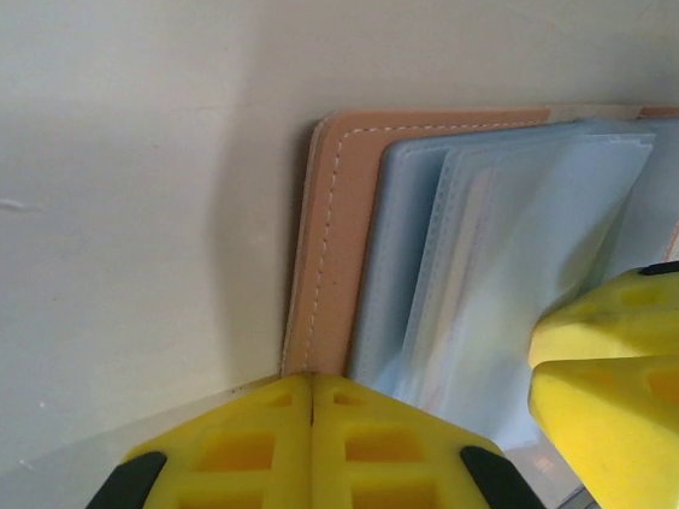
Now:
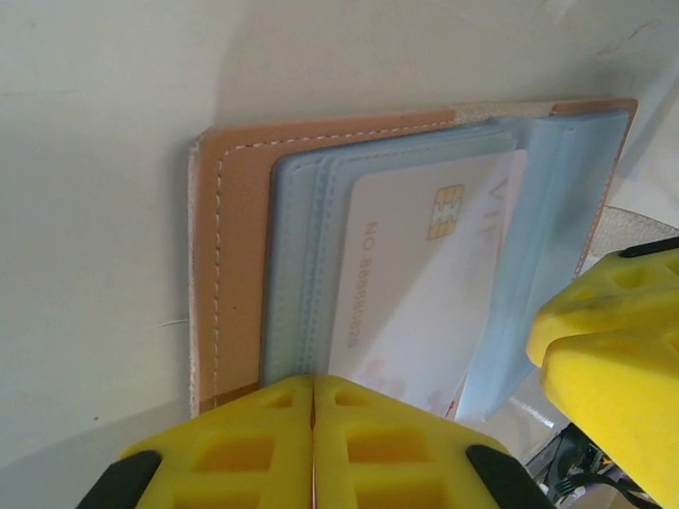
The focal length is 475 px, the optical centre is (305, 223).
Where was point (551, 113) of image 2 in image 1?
[639, 117]
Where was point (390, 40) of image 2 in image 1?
[499, 53]
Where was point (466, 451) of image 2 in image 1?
on the gripper
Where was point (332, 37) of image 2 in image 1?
[450, 52]
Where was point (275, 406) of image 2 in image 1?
on the gripper
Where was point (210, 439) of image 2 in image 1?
on the gripper
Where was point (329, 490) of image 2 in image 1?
on the gripper
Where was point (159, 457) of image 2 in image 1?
on the gripper
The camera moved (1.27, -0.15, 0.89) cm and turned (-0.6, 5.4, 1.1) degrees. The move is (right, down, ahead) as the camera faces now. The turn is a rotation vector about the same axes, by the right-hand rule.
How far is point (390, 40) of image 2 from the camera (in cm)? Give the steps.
Same point in image 1: (499, 53)
Lens distortion: small
Corrected for the turn = (499, 53) rotated by (0.6, -5.4, -1.1) degrees = (446, 50)
Parallax in x = 446 - 390 = 56 px
Pixels from centre = 446 - 305 = 141 px
Depth = (focal length · move right - pixels from centre · move ahead) / parallax = (475 · 1.27 - 141 · 0.89) / 56 = (603.25 - 125.49) / 56 = 477.76 / 56 = 8.5 cm
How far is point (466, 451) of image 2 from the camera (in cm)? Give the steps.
Same point in image 1: it moves with the camera, so can't triangulate
Depth ≈ 6.3 cm
